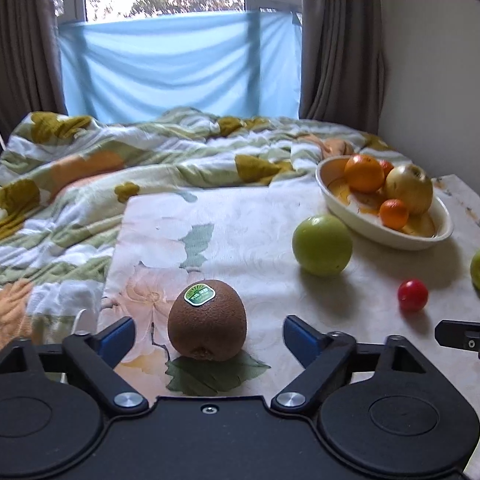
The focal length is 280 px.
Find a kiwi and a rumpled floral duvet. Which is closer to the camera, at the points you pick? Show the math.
Kiwi: pixel (207, 319), depth ≈ 16.5 cm
Rumpled floral duvet: pixel (69, 192), depth ≈ 66.9 cm
Compare the depths: 16.5 < 66.9
Answer: kiwi
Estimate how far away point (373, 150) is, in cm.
91.0
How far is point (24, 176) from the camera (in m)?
0.689
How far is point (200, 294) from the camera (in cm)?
17.7
